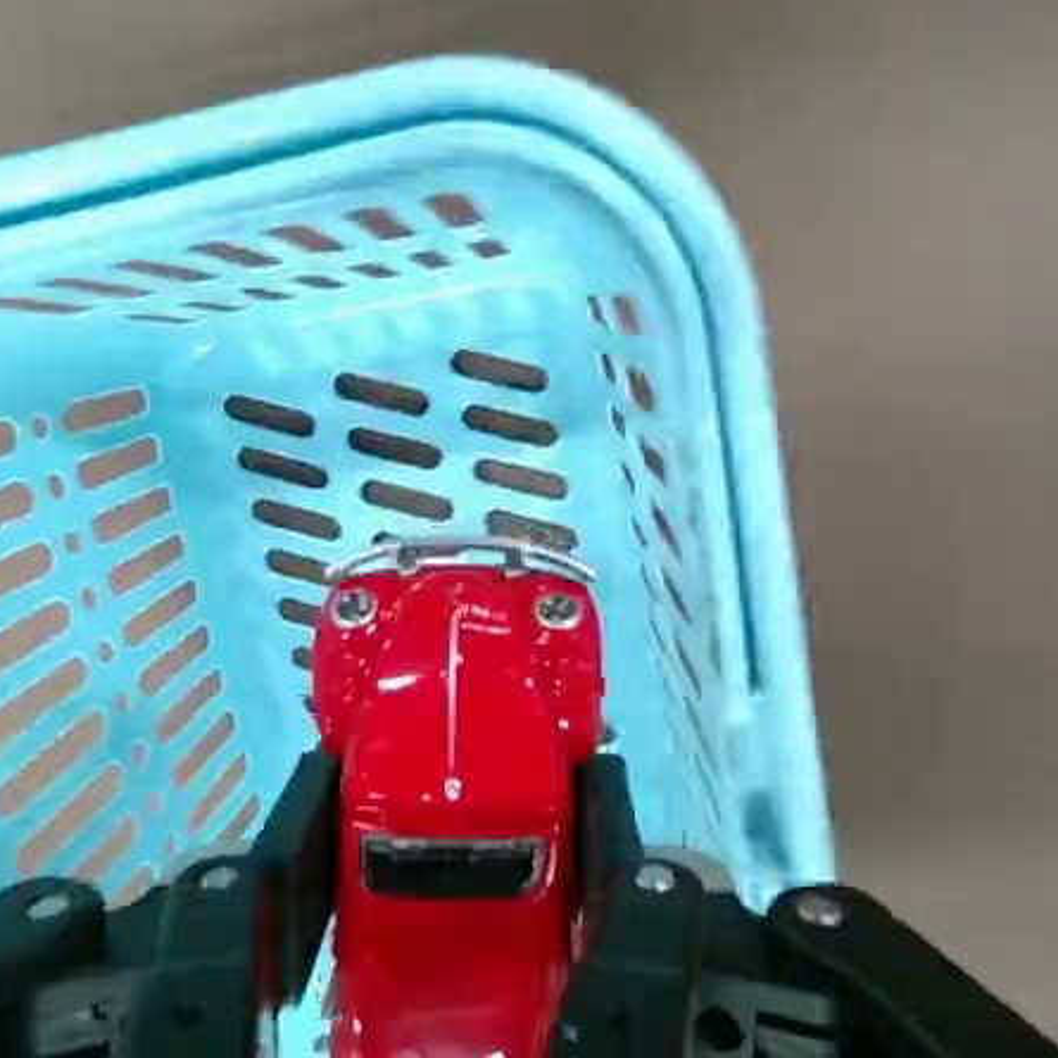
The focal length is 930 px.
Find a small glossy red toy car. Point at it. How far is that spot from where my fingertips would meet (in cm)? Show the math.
Where the fingertips would meet: pixel (466, 800), depth: about 15.6 cm
Small glossy red toy car: pixel (455, 707), depth: about 13.5 cm
Ahead = object depth - fingertip depth = 13.5 - 15.6 = -2.1 cm
Right of the fingertips: about -0.1 cm
Down from the fingertips: about -2.0 cm
Straight-line distance = sqrt(ahead^2 + right^2 + down^2) = sqrt((-2.1)^2 + (-0.1)^2 + (-2.0)^2) = 2.9 cm
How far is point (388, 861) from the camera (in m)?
0.128
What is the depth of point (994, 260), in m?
0.336
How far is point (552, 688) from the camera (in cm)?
14.3
